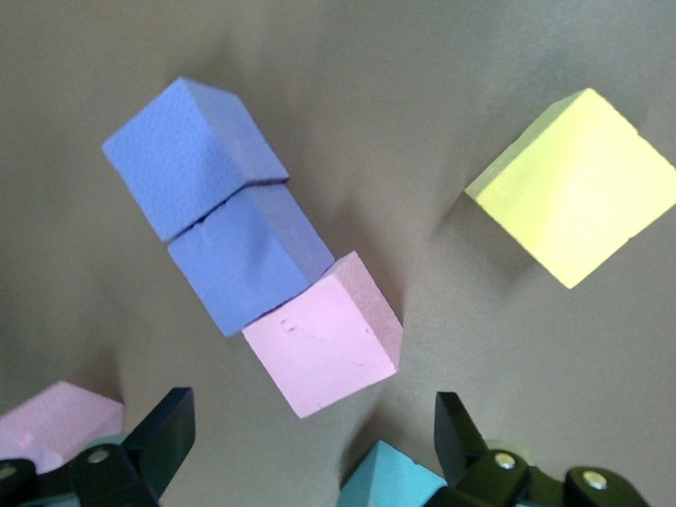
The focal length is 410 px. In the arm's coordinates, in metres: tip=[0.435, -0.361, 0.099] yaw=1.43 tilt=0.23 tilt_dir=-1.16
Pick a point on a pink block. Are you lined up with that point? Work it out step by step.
Pink block: pixel (327, 343)
Where the gripper would land: (340, 358)
Gap right in the image: about -0.006 m
Gap up in the image: about 0.007 m
Image right, in the arm's axes = (cos(yaw), sin(yaw)) = (cos(1.43), sin(1.43)) = (0.140, 0.990)
Image up, in the arm's axes = (-sin(yaw), cos(yaw)) = (-0.990, 0.140)
Move = gap right * image right + gap up * image up = -0.006 * (0.140, 0.990) + 0.007 * (-0.990, 0.140) = (-0.008, -0.005) m
Target = tip + move = (0.435, -0.361) + (-0.008, -0.005) = (0.427, -0.366) m
Distance to move = sqrt((-0.008)^2 + (-0.005)^2) = 0.009 m
Lined up (within 0.02 m)? 0.009 < 0.02, so yes
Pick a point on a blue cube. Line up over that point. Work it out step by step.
Blue cube: pixel (193, 147)
Where the gripper would land: (340, 358)
Gap right in the image: about -0.071 m
Gap up in the image: about 0.107 m
Image right, in the arm's axes = (cos(yaw), sin(yaw)) = (cos(1.43), sin(1.43)) = (0.140, 0.990)
Image up, in the arm's axes = (-sin(yaw), cos(yaw)) = (-0.990, 0.140)
Move = gap right * image right + gap up * image up = -0.071 * (0.140, 0.990) + 0.107 * (-0.990, 0.140) = (-0.116, -0.055) m
Target = tip + move = (0.435, -0.361) + (-0.116, -0.055) = (0.319, -0.416) m
Distance to move = sqrt((-0.116)^2 + (-0.055)^2) = 0.128 m
Lined up already (within 0.02 m)? 0.128 >= 0.02, so no
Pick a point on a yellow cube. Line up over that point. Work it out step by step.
Yellow cube: pixel (581, 184)
Where the gripper would land: (340, 358)
Gap right in the image: about 0.105 m
Gap up in the image: about 0.088 m
Image right, in the arm's axes = (cos(yaw), sin(yaw)) = (cos(1.43), sin(1.43)) = (0.140, 0.990)
Image up, in the arm's axes = (-sin(yaw), cos(yaw)) = (-0.990, 0.140)
Move = gap right * image right + gap up * image up = 0.105 * (0.140, 0.990) + 0.088 * (-0.990, 0.140) = (-0.072, 0.116) m
Target = tip + move = (0.435, -0.361) + (-0.072, 0.116) = (0.363, -0.245) m
Distance to move = sqrt((-0.072)^2 + 0.116^2) = 0.137 m
Lined up already (within 0.02 m)? 0.137 >= 0.02, so no
